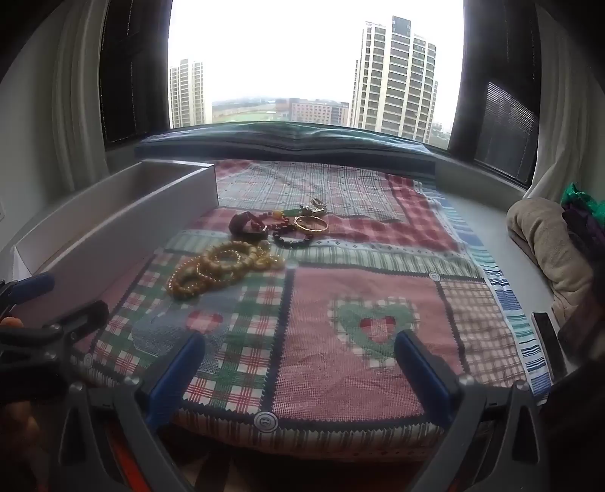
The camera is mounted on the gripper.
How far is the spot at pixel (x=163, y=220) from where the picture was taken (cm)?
It's about 37.1 cm away.

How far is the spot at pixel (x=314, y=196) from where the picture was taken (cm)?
It's about 56.0 cm away.

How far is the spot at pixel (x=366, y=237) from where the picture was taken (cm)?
It's about 42.5 cm away.

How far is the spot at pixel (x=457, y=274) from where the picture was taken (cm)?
It's about 36.5 cm away.

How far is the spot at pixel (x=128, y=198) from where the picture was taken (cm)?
It's about 52.8 cm away.

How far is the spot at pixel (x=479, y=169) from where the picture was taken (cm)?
It's about 70.5 cm away.

